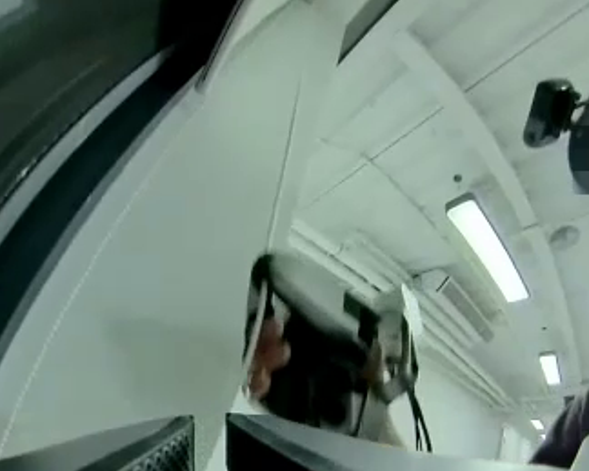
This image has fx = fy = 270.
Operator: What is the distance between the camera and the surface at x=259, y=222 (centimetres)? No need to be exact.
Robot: 38 centimetres
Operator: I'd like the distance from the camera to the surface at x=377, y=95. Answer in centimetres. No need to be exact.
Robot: 164 centimetres
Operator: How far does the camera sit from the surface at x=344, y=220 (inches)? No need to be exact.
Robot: 99 inches
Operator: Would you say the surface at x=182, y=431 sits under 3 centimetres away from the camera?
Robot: No
